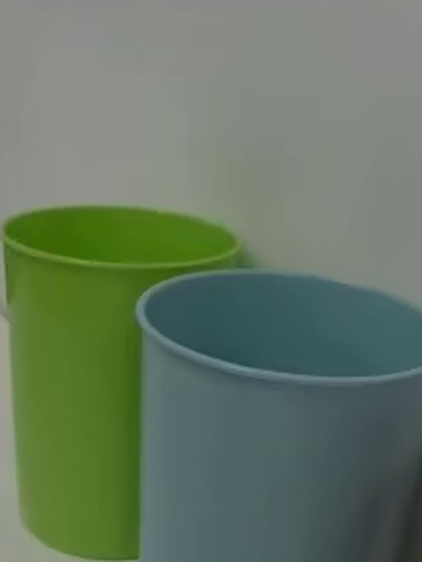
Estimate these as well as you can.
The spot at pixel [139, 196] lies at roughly 69.4 centimeters from the camera.
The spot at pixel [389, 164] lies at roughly 45.9 centimeters from the camera.
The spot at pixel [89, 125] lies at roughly 75.2 centimeters from the camera.
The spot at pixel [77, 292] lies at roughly 47.7 centimeters from the camera.
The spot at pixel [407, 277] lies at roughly 45.6 centimeters from the camera.
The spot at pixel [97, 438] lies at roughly 50.9 centimeters from the camera.
